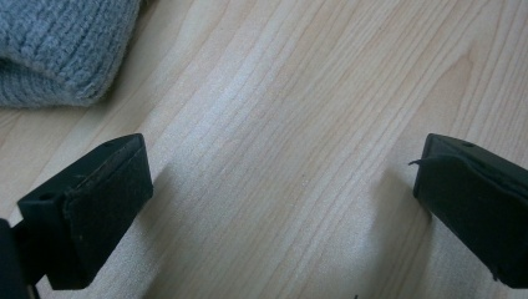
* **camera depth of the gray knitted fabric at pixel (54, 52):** 0.087 m
